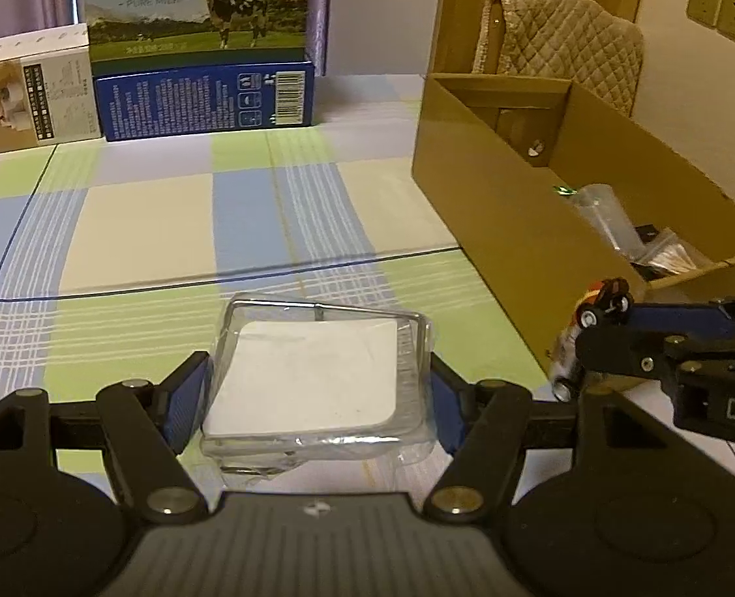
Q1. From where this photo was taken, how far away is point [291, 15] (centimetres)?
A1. 50.2 centimeters

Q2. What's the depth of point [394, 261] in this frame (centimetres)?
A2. 44.6 centimeters

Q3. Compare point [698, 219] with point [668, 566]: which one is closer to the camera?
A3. point [668, 566]

